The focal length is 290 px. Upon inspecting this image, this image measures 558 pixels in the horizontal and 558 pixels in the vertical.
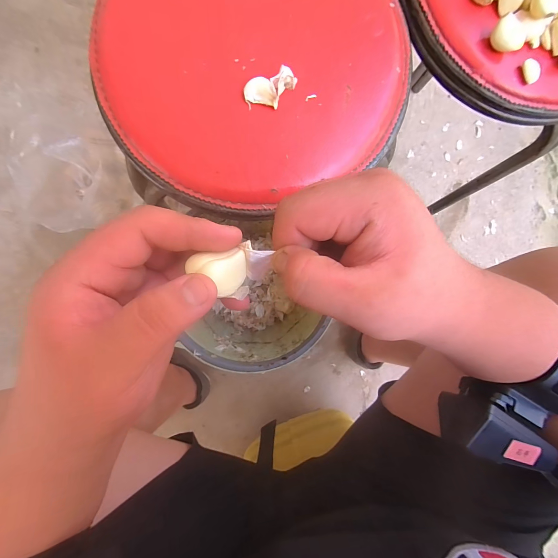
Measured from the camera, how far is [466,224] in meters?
0.735

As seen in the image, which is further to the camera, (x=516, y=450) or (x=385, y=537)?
(x=385, y=537)

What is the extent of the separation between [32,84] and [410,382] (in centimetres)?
95.8

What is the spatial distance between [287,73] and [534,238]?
844 millimetres

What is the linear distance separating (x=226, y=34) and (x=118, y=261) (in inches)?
9.56

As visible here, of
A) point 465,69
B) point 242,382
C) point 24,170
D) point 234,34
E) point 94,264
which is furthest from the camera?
point 242,382

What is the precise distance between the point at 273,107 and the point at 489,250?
28.80 inches

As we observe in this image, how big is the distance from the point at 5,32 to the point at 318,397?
1103 millimetres

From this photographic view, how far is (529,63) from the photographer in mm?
266

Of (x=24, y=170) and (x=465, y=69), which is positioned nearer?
(x=465, y=69)

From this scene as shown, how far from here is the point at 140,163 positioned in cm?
25.8

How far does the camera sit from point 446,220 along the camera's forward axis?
73.1 cm

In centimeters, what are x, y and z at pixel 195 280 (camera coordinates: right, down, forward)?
(-3.7, 0.1, 12.6)

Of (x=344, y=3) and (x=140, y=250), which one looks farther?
(x=344, y=3)

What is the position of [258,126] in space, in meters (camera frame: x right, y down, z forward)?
(-0.018, -0.136, 0.254)

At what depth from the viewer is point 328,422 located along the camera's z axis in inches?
22.88

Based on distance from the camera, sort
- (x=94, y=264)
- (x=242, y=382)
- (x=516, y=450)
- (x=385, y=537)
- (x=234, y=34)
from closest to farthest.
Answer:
(x=94, y=264)
(x=516, y=450)
(x=385, y=537)
(x=234, y=34)
(x=242, y=382)

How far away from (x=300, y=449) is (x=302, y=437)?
0.031 m

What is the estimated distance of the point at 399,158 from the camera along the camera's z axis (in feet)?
2.359

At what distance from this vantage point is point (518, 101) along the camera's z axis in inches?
11.18

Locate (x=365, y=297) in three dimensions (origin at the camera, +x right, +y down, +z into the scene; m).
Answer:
(0.037, 0.008, 0.123)

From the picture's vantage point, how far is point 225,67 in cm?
24.9

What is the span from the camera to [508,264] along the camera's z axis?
311 millimetres
